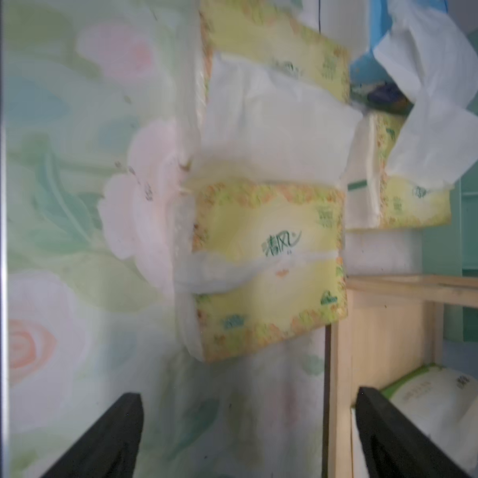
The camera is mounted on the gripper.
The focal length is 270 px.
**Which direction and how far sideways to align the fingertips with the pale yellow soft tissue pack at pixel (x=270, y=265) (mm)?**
right: 17

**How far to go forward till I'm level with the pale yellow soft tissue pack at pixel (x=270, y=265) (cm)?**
8.9

